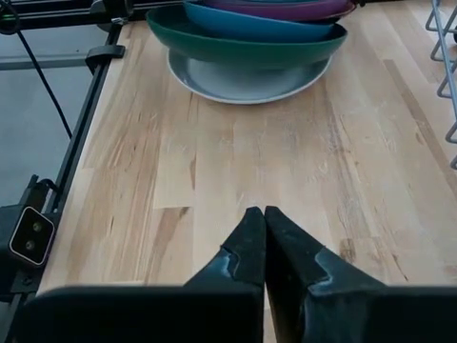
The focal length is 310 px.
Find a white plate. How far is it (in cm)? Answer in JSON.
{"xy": [246, 88], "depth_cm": 40.5}
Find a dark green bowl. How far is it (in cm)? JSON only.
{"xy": [246, 47], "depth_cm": 32.7}
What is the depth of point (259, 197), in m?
0.322
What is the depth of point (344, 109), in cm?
38.8
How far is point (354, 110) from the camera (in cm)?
38.6
